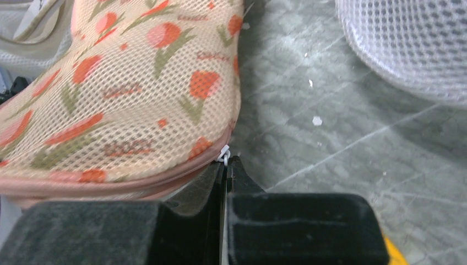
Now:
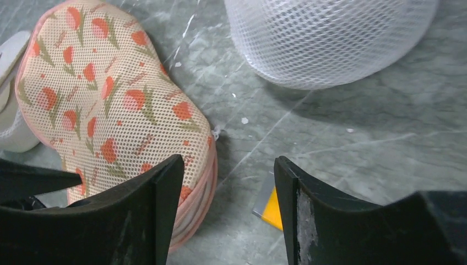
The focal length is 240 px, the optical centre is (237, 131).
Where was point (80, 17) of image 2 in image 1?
out of view
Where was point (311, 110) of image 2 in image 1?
[426, 134]
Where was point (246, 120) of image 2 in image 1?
[319, 120]
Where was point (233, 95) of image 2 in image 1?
[310, 82]
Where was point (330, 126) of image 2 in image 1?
[452, 167]
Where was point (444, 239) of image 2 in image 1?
on the gripper
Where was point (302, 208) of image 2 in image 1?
on the gripper
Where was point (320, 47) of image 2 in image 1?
out of view
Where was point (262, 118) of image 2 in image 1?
[343, 124]
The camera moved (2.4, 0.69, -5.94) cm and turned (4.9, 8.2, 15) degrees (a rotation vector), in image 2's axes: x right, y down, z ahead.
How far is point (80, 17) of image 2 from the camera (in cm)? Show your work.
In image 1: out of view, so can't triangulate
Estimated depth ≈ 28.5 cm
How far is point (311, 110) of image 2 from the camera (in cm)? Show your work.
In image 1: (426, 134)
Lens distortion: small
Without the rotation = (426, 134) rotated by (-4.9, -8.2, -15) degrees = (373, 113)
Disparity in x = 373 − 311 = 62 px
Pixels from centre = 373 − 237 = 136 px
Depth = (focal length × move right − pixels from centre × move ahead) / disparity = (240 × 2.4 − 136 × (-5.94)) / 62 = (576 − (-807.84)) / 62 = 1383.84 / 62 = 22.3 cm
